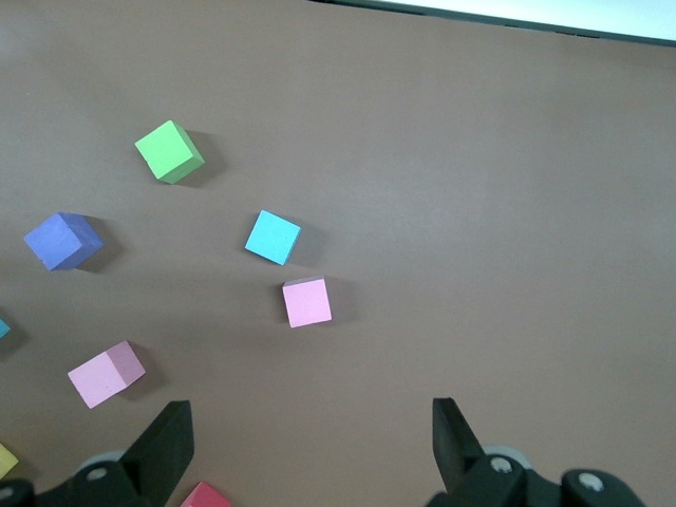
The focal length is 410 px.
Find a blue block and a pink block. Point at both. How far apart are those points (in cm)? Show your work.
Blue block: at (64, 242), depth ≈ 56.4 cm
Pink block: at (116, 369), depth ≈ 57.4 cm
Difference in the image plane ≈ 19.1 cm
Depth difference = 57.4 − 56.4 = 1.0 cm
Distance = √(difference in the image plane² + depth difference²) = √(19.1² + 1.0²) = 19.1 cm
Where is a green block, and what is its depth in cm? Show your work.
Location: (172, 157)
Opposite edges: (154, 129), (184, 175)
Apparent size = √((184 − 154)² + (175 − 129)²) = 55 px
Real size ≈ 7.3 cm
Distance = focal length × real size / apparent size = 410 × 7.3 / 55 = 54.4 cm
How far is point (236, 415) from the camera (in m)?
0.64
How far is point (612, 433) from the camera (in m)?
0.66
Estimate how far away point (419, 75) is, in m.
0.63
